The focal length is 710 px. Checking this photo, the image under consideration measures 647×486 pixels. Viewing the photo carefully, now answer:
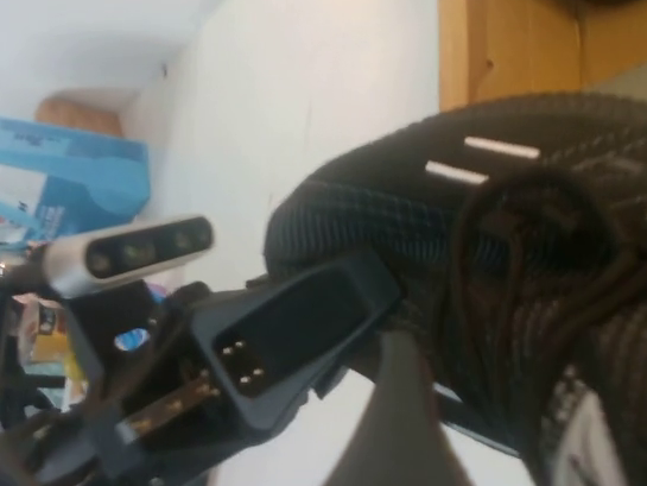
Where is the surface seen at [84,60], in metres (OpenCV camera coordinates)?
(-0.401, -0.308, 1.202)

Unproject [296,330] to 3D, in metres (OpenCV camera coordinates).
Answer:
(-0.010, 0.031, 0.248)

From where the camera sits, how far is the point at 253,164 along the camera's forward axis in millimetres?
938

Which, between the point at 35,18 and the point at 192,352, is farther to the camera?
the point at 35,18

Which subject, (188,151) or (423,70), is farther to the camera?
(188,151)

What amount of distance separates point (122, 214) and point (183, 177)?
0.377 ft

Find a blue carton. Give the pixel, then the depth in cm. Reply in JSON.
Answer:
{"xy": [39, 182], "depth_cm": 104.5}

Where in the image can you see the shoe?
(550,243)

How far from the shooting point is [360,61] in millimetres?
767

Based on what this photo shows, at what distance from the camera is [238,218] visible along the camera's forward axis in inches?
37.05

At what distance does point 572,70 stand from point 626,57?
34 millimetres

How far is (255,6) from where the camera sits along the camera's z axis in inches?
40.24

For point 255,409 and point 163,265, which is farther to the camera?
point 163,265

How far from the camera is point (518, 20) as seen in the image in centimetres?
47.0

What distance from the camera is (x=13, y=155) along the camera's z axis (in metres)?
1.024

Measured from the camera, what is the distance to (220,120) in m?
1.059

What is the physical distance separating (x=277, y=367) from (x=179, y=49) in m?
1.033

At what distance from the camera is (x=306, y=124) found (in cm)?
83.8

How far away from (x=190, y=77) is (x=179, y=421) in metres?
1.021
